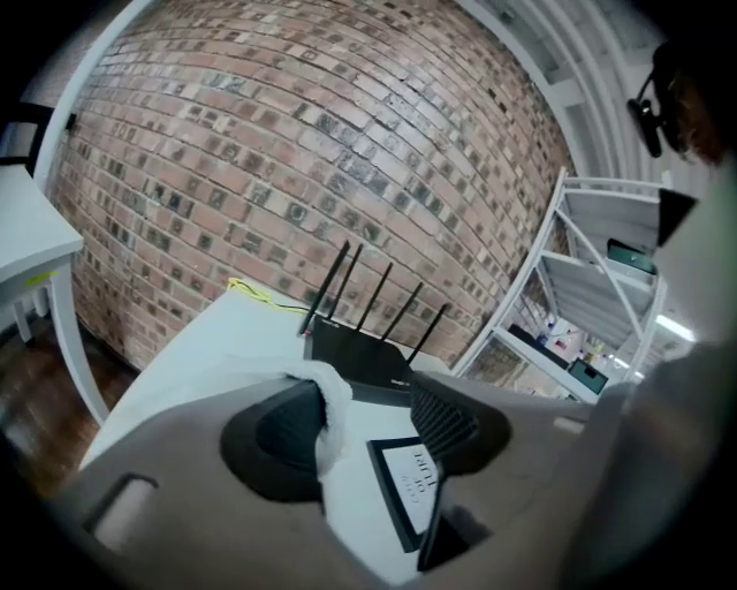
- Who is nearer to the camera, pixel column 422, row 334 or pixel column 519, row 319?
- Pixel column 422, row 334.
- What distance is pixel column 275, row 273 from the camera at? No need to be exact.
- Approx. 44 centimeters.
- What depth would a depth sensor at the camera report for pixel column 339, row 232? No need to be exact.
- Approx. 45 centimeters.
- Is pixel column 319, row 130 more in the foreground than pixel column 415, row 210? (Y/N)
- Y.
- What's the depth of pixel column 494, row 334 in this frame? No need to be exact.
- Approx. 68 centimeters.
